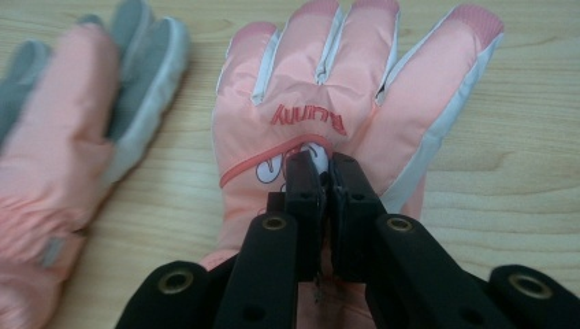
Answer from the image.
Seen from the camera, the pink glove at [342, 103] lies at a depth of 0.124 m.
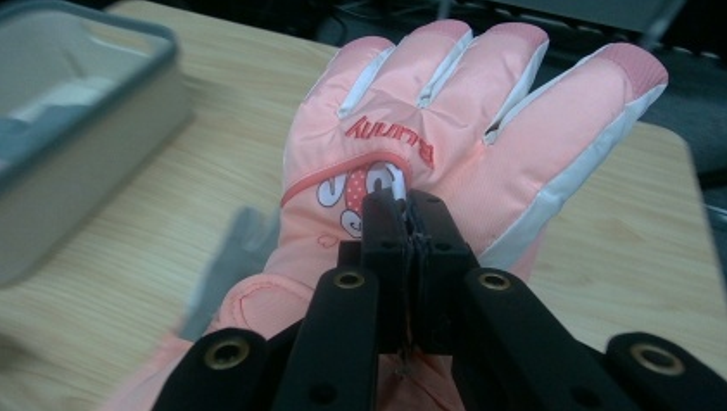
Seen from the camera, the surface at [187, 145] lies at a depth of 0.390 m.
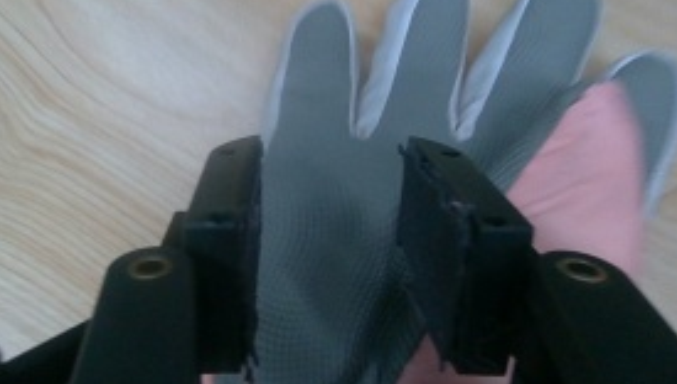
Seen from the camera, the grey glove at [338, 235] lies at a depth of 0.110 m.
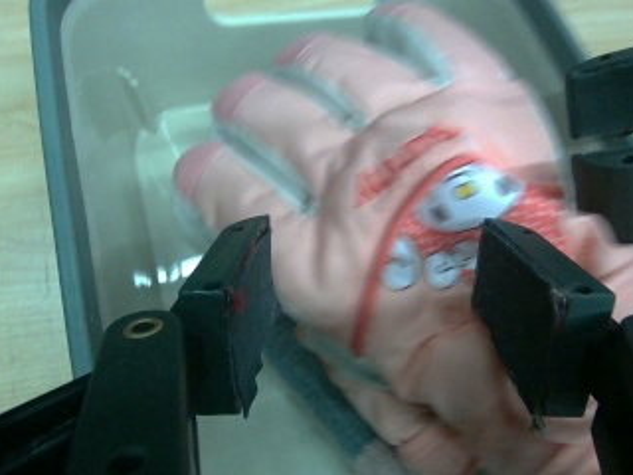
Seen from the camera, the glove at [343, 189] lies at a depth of 0.111 m.
